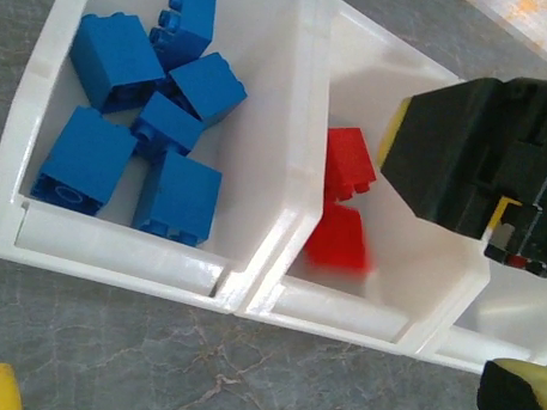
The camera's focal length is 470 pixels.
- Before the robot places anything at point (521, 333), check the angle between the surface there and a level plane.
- around 89°
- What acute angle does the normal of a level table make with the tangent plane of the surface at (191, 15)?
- around 86°
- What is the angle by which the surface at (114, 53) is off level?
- around 1°
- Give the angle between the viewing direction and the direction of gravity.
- around 40°
